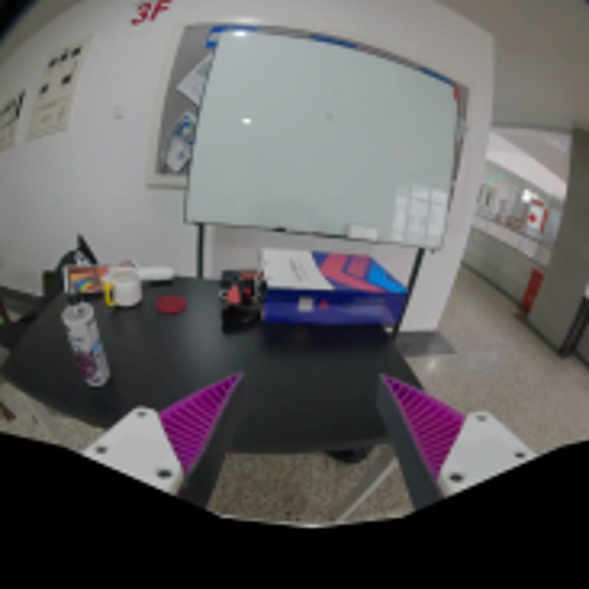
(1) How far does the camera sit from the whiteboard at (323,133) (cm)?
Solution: Around 101.4 cm.
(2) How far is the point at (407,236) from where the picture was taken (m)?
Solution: Around 1.214 m.
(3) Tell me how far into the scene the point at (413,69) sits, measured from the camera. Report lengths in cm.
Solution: Around 92.3 cm.
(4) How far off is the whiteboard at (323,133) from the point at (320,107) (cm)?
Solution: Around 11.8 cm.
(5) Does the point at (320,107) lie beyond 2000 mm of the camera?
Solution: No.
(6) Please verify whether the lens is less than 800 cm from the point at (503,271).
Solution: Yes.
